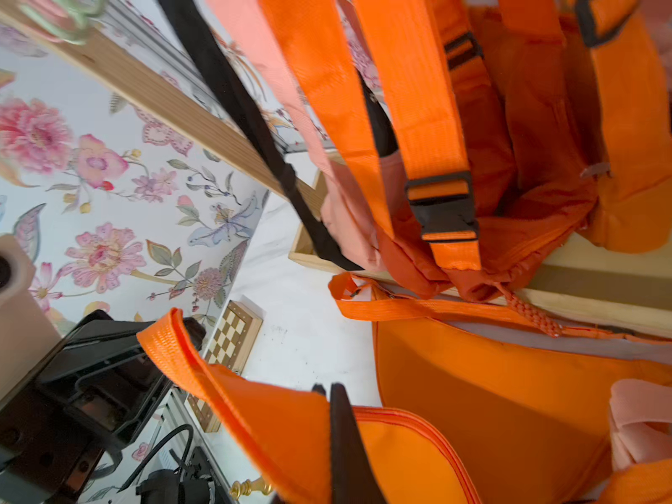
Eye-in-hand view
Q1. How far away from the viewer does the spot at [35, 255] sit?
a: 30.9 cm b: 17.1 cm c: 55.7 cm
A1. c

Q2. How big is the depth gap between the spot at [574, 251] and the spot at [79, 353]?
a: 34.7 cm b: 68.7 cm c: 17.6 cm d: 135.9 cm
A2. c

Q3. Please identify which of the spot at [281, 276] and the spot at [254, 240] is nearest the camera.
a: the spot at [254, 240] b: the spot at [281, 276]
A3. b

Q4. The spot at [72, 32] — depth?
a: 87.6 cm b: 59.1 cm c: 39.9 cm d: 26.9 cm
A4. d

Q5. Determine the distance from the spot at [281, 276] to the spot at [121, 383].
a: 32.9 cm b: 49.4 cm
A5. b

